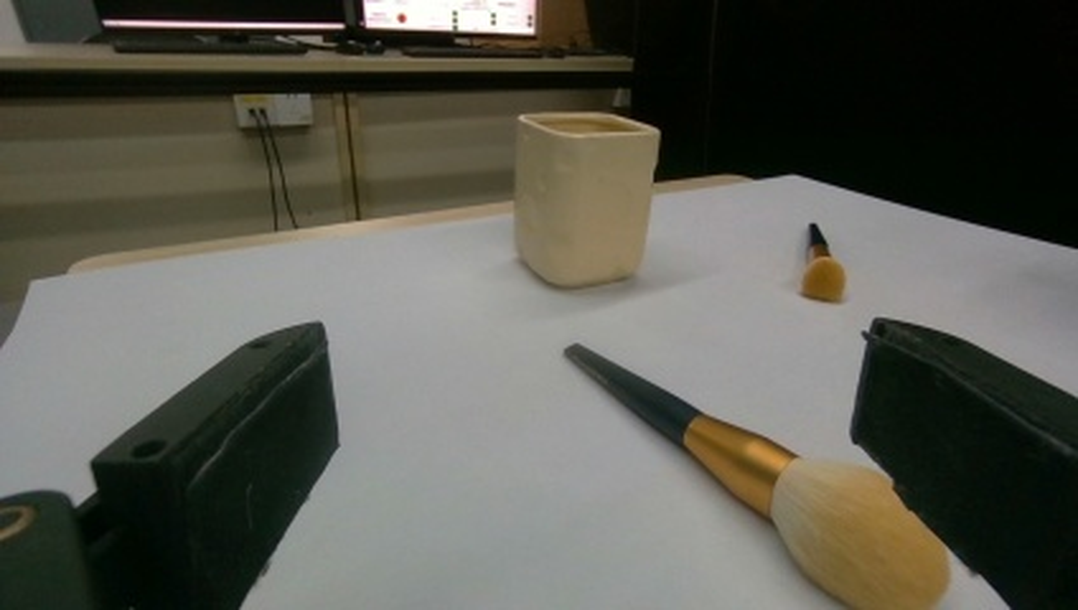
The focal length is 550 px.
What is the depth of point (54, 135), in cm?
112.0
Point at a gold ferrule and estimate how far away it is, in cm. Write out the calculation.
Pixel: (746, 461)
Edges: (685, 437), (774, 481)
Apparent size = √((774 − 685)² + (481 − 437)²) = 99 px
Real size ≈ 4.1 cm
Depth = focal length × real size ÷ apparent size = 550 × 4.1 ÷ 99 = 22.8 cm
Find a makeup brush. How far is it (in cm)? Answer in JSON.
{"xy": [863, 545], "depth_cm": 17.2}
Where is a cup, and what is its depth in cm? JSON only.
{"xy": [586, 151], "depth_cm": 34.5}
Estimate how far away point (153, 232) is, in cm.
127.6
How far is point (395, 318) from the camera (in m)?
0.346
